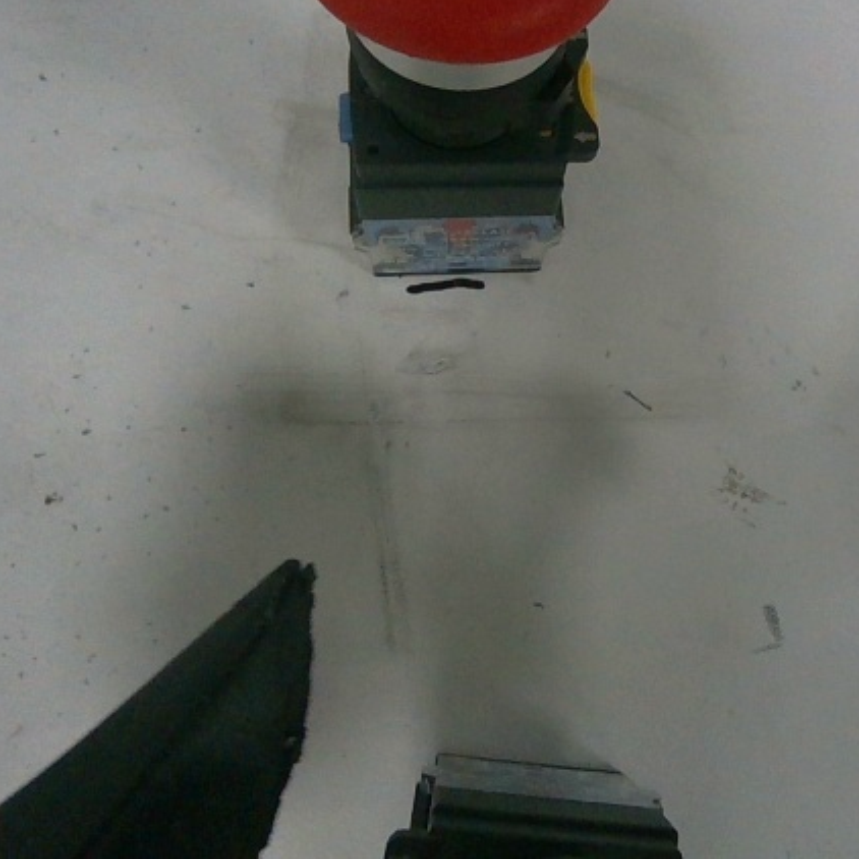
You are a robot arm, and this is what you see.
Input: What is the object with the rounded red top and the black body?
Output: It looks like a push-button switch, of the emergency stop kind.
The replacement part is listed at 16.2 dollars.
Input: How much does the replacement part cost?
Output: 16.2 dollars
Input: My hand camera: how far up or down to the red button at x=454, y=66 from my aim?
Output: 5.4 cm up
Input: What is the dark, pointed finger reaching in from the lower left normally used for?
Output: Gripping and holding objects
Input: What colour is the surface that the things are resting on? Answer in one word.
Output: White
Input: Sideways adjustment for the red button at x=454, y=66?
Output: 1.8 cm to the left
